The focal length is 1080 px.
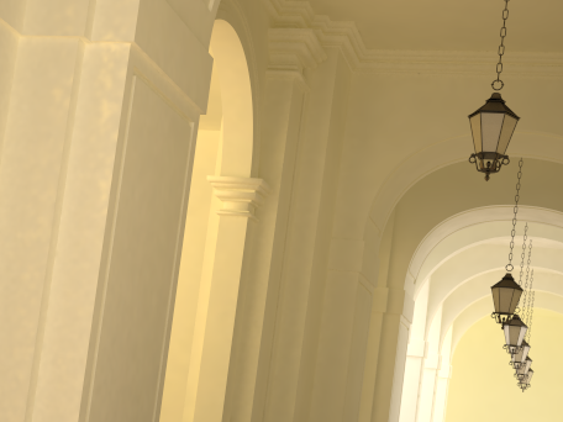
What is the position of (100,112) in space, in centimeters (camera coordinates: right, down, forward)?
(-110, -59, 658)

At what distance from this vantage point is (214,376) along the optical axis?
498 inches

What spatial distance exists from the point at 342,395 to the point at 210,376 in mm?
2437

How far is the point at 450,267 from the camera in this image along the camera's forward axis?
28.1 m

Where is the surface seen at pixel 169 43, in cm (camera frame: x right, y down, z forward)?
(-73, -108, 717)

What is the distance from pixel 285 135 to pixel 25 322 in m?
7.51

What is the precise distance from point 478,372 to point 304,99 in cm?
2792

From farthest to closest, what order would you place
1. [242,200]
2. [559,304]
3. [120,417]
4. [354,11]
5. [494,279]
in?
[559,304], [494,279], [354,11], [242,200], [120,417]

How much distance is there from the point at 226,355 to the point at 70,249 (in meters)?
6.44

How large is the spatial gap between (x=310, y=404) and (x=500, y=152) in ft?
16.3

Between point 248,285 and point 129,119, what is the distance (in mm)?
6653

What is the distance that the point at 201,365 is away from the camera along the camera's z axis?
41.7 ft

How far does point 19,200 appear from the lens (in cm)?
647

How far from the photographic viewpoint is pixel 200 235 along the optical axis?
20.1 meters

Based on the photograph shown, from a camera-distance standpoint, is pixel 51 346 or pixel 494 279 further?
pixel 494 279

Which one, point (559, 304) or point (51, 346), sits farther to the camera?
point (559, 304)

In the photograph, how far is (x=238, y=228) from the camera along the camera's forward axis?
1298 cm

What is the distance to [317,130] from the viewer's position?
1421 cm

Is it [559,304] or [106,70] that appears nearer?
[106,70]

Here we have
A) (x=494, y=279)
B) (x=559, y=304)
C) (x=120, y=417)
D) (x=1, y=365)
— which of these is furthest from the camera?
(x=559, y=304)

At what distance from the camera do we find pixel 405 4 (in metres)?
13.5

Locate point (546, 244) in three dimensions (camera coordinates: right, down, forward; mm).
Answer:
(6454, 874, 27184)

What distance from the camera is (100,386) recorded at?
255 inches
